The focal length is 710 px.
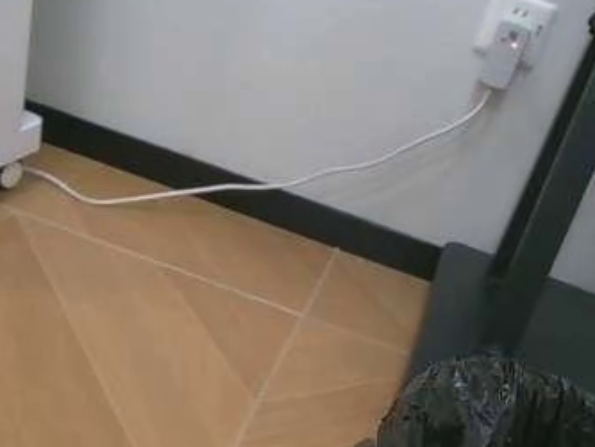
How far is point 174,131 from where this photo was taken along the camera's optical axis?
1145 millimetres

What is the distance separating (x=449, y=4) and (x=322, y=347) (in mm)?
496

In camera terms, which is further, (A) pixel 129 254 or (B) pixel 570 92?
(A) pixel 129 254

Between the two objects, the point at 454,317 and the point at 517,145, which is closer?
the point at 454,317

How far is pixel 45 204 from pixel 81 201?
5.2 cm

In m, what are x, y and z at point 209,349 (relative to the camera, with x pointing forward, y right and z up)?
(0.802, -0.099, -0.144)

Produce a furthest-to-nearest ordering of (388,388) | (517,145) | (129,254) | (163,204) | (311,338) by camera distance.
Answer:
(163,204), (517,145), (129,254), (311,338), (388,388)

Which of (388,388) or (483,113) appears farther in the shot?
(483,113)

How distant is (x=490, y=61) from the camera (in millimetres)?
953

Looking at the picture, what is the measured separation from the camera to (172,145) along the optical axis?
3.788ft

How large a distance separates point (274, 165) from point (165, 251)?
9.37 inches

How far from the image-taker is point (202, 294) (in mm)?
907

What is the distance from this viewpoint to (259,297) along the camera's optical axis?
0.935m

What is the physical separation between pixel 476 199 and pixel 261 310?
0.379m

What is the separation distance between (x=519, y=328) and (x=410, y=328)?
0.748ft

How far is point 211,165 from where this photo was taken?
3.753 ft

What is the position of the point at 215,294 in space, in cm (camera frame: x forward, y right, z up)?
(91.5, -10.4, -9.3)

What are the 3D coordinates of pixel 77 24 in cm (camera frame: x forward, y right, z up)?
(112.4, -32.8, 29.6)

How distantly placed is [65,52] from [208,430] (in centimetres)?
70.7

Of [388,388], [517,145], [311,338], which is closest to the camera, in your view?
[388,388]

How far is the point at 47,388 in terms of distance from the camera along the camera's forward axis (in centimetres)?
67.9

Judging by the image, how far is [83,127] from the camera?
117.7 cm

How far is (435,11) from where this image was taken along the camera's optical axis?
0.984 m
